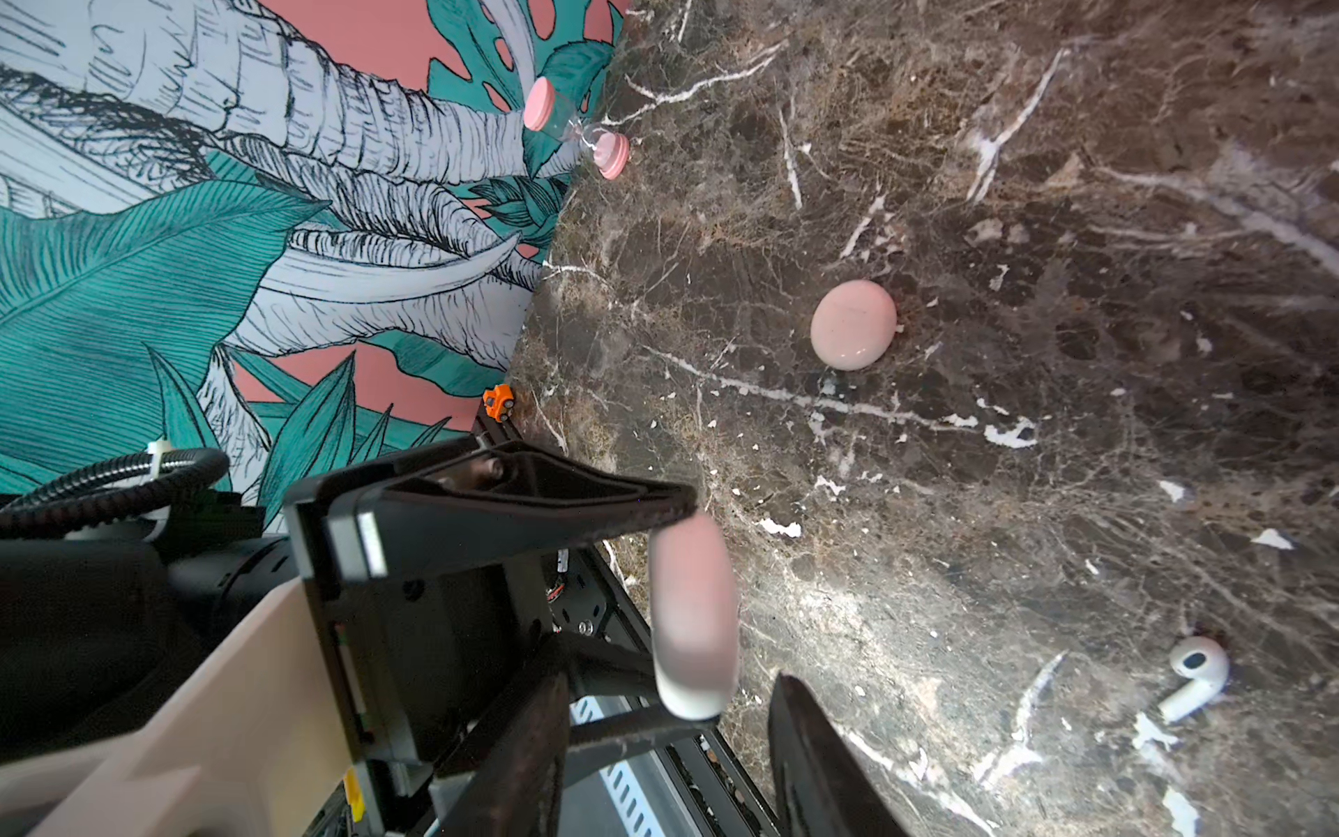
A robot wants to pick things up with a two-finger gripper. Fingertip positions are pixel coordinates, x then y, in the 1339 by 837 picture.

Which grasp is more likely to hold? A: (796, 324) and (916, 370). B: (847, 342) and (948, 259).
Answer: A

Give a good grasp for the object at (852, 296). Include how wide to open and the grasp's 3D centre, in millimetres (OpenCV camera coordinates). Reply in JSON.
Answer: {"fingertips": [[822, 381], [895, 272]], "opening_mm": 71, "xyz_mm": [117, -59, 284]}

